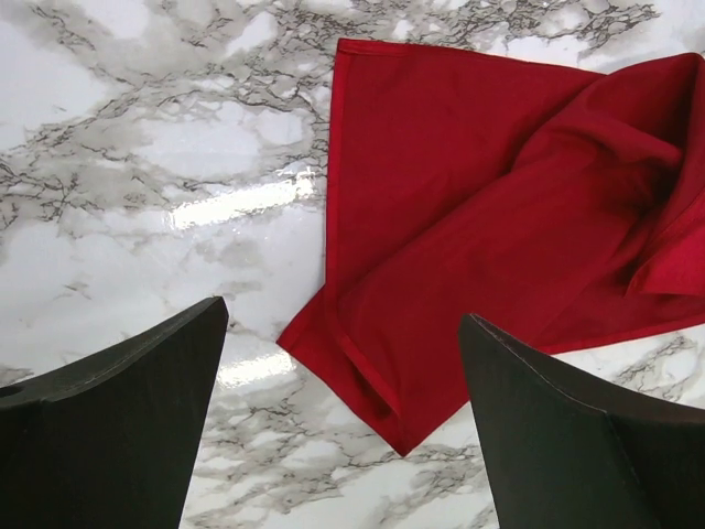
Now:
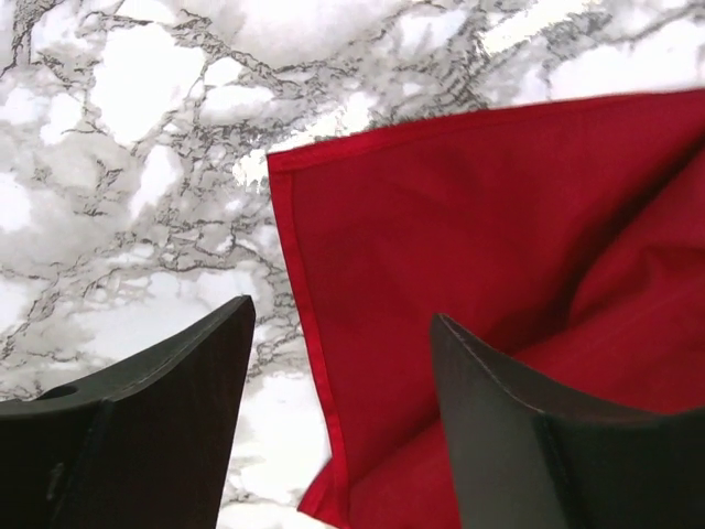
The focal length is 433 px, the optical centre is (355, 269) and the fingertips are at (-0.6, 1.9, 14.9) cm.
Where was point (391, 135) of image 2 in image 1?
[418, 50]
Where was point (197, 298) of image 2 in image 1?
[254, 128]
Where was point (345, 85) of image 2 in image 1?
[397, 13]
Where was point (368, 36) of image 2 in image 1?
out of view
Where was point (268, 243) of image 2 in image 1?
[321, 99]
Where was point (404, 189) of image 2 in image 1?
[420, 84]
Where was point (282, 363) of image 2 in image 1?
[303, 197]
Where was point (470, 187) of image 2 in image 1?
[459, 94]
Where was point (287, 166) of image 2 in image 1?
[350, 50]
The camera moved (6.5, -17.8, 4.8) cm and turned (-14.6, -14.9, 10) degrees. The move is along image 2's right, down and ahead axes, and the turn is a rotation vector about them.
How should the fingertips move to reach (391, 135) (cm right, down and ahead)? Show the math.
Same point in image 1: (418, 50)
Lens distortion: small
Without the rotation = (418, 50) rotated by (14.6, 14.9, -10) degrees = (503, -159)
Disparity in y = -159 - 135 = -294 px
Pixels from centre = -159 - 269 = -428 px
Depth = (focal length × move down - pixels from centre × move ahead) / disparity = (433 × (-17.8) - (-428) × 4.8) / (-294) = (-7707.4 - (-2054.4)) / (-294) = -5653 / (-294) = 19.2 cm
Right of the camera = (x - centre x) × depth / focal length = (391 - 355) × 19.2 / 433 = 1.6 cm
Down from the camera = (y - centre y) × depth / focal length = (135 - 269) × 19.2 / 433 = -5.9 cm
Offset = (right, down, depth) - fingertips = (1.6, -5.9, 19.2) - (-0.6, 1.9, 14.9) = (2.2, -7.8, 4.3) cm
If I closed now, would that point be between the fingertips? no
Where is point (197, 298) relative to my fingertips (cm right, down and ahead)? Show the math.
Same point in image 1: (254, 128)
Lens distortion: small
Without the rotation = (254, 128) rotated by (14.6, 14.9, -10) degrees = (328, 12)
Disparity in y = 12 - 298 = -286 px
Pixels from centre = 12 - 269 = -257 px
Depth = (focal length × move down - pixels from centre × move ahead) / disparity = (433 × (-17.8) - (-257) × 4.8) / (-286) = (-7707.4 - (-1233.6)) / (-286) = -6473.8 / (-286) = 22.6 cm
Right of the camera = (x - centre x) × depth / focal length = (197 - 355) × 22.6 / 433 = -8.2 cm
Down from the camera = (y - centre y) × depth / focal length = (298 - 269) × 22.6 / 433 = 1.5 cm
Offset = (right, down, depth) - fingertips = (-8.2, 1.5, 22.6) - (-0.6, 1.9, 14.9) = (-7.6, -0.4, 7.7) cm
If I closed now, would that point be between the fingertips? no
